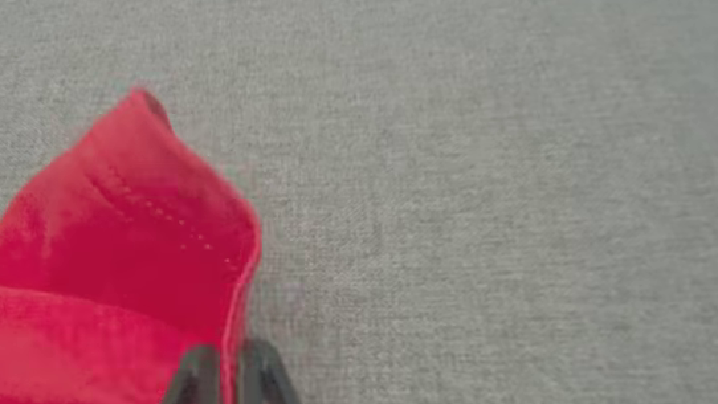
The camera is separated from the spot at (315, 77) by 18.5 centimeters.
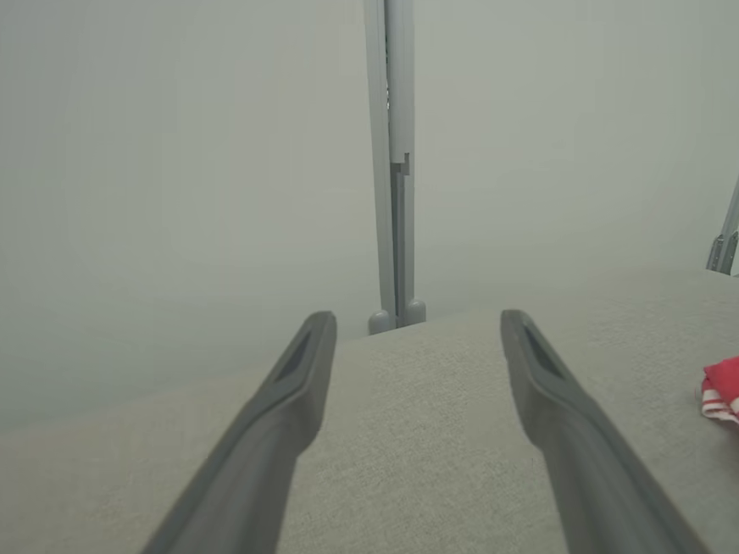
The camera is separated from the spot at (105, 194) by 53.9 centimeters.
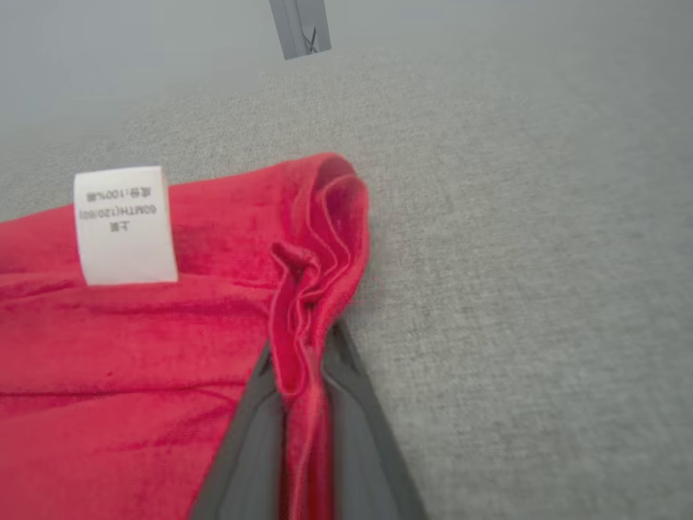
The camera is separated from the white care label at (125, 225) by 9.4 centimeters.
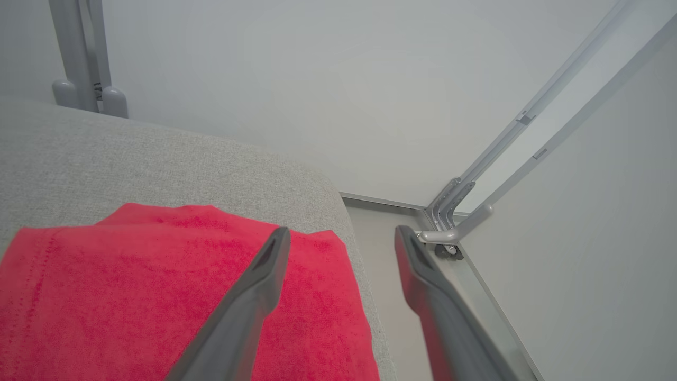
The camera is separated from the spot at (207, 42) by 47.2 centimeters.
